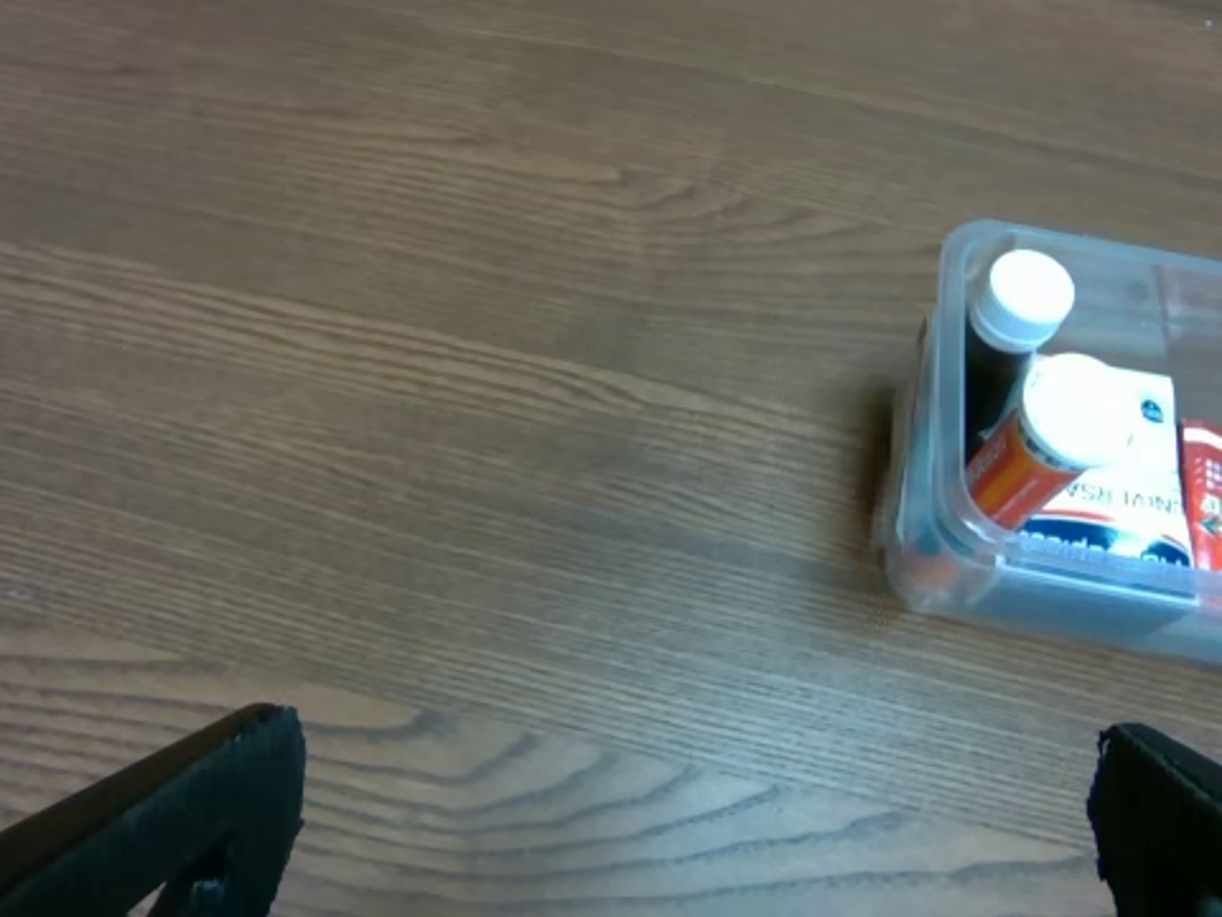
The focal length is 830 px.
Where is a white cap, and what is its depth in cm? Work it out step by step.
Location: (1024, 304)
Edge pixels: (999, 350), (1047, 254)
Size in pixels = √((1047 - 999)² + (350 - 254)²) = 107 px
True size ≈ 3.6 cm
Depth = focal length · true size / size in pixels = 830 · 3.6 / 107 = 27.9 cm
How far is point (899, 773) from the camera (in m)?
0.32
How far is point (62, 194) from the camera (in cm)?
39.3
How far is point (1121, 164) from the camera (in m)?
0.48
